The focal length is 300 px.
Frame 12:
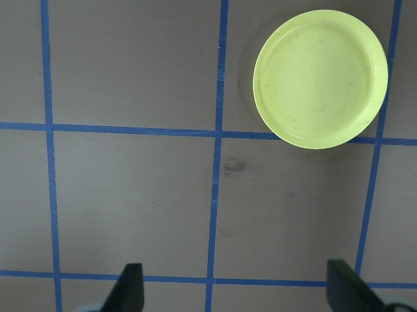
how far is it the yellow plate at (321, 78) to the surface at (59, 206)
17.1 inches
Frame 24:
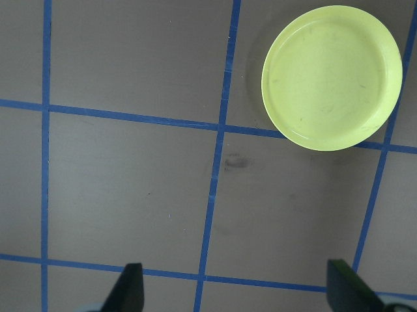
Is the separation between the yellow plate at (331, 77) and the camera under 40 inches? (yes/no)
yes
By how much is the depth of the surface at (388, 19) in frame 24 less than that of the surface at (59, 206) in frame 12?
2.5 inches
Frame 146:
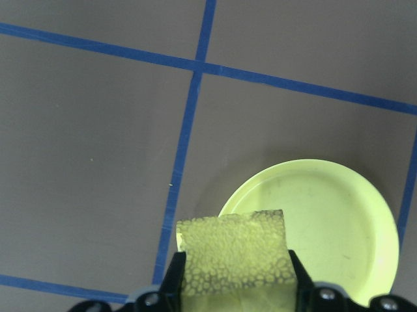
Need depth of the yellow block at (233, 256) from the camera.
5.6 inches
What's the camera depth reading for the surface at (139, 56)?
11.4 inches
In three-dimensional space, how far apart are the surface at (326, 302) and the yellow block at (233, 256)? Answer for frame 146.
1.9 inches
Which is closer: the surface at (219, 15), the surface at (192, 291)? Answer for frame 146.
the surface at (192, 291)
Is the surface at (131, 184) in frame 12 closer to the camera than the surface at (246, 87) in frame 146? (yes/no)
no
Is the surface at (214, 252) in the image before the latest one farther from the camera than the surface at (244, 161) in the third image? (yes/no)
yes
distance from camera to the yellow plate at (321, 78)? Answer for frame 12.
16.9 inches
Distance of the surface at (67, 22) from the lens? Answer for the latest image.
11.2 inches
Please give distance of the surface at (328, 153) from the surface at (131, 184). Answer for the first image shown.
11.8 inches
